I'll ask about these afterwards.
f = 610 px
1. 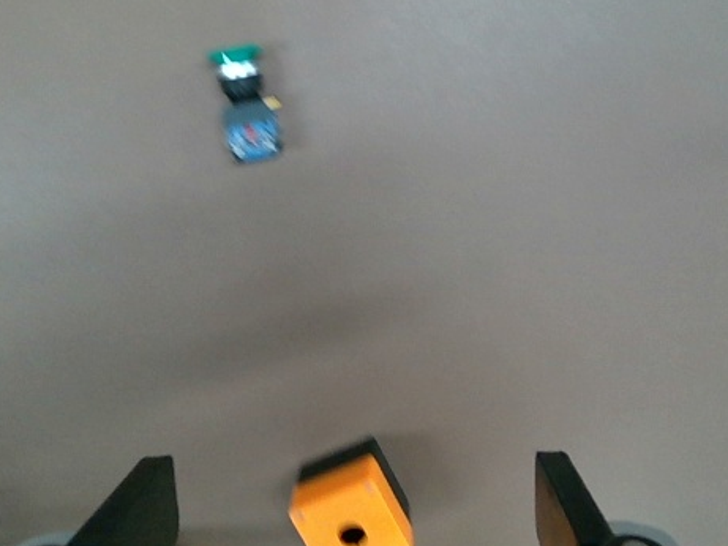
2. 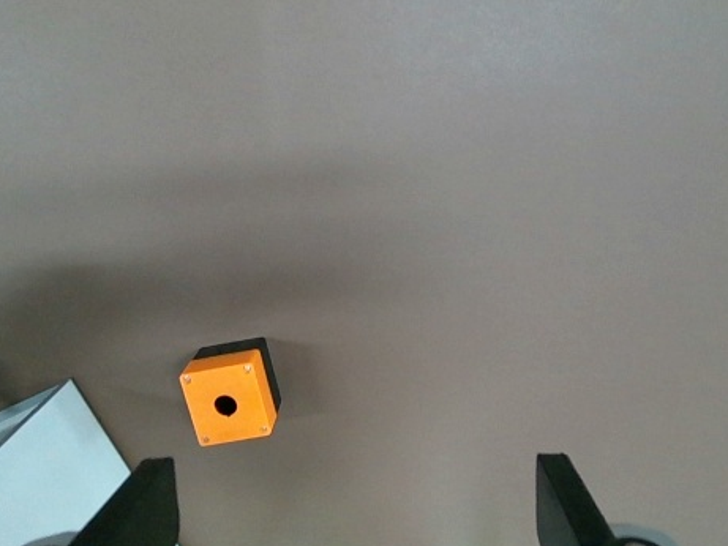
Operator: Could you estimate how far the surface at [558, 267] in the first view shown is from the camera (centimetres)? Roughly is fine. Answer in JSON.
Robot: {"estimate_cm": 48}
